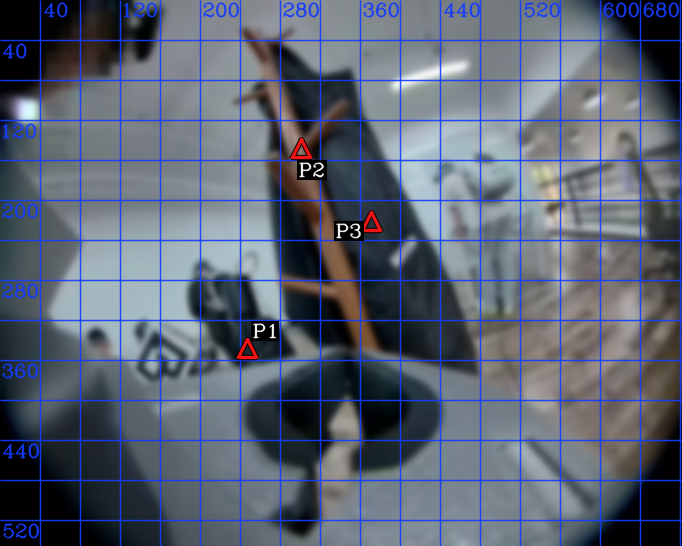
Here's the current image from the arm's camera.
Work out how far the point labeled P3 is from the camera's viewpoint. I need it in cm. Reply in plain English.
It's about 20.2 cm away.
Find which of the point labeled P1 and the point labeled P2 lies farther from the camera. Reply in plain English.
The point labeled P2, I'd say.
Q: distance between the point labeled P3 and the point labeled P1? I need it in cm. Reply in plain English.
About 21.8 cm.
